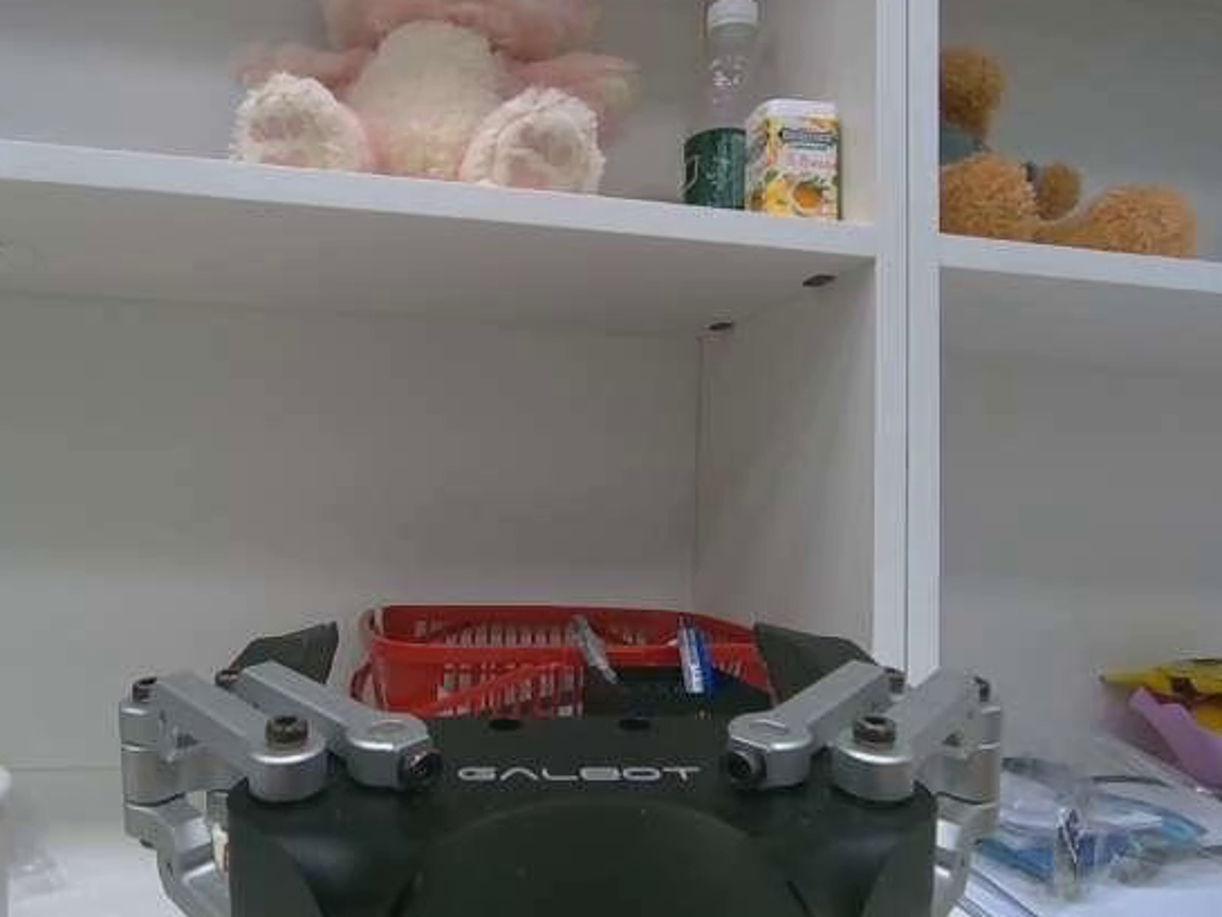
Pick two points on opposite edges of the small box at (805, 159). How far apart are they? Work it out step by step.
Actual size: about 4.9 cm
Opposite edges: (747, 159), (837, 159)
Size in pixels = 837 - 747 = 90 px
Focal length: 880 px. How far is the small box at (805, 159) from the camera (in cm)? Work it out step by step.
Distance from the camera = focal length * actual size / size in pixels = 880 * 4.9 / 90 = 47.9 cm
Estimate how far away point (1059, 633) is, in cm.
73.4
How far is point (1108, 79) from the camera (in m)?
0.773
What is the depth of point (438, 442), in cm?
65.0
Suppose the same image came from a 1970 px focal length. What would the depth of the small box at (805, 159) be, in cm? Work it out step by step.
Distance from the camera = focal length * actual size / size in pixels = 1970 * 4.9 / 90 = 107.3 cm
